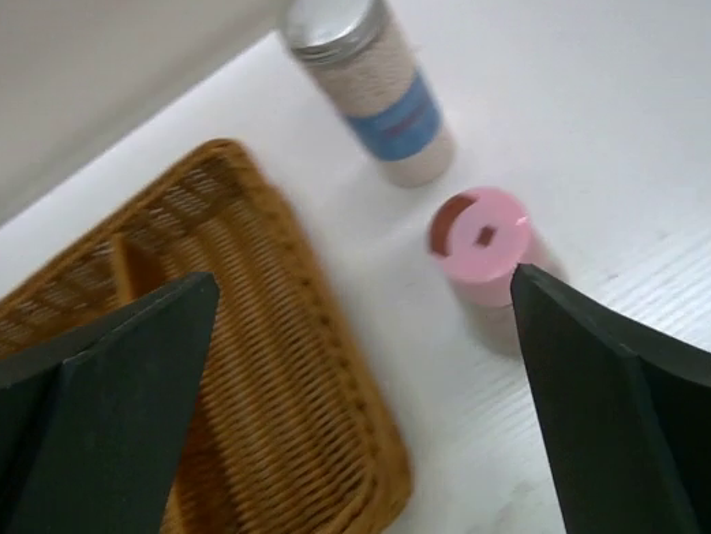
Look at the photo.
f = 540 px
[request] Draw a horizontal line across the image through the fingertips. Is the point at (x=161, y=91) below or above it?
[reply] above
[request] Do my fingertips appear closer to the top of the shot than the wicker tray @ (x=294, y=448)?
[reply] yes
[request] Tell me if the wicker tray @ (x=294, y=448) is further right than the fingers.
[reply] no
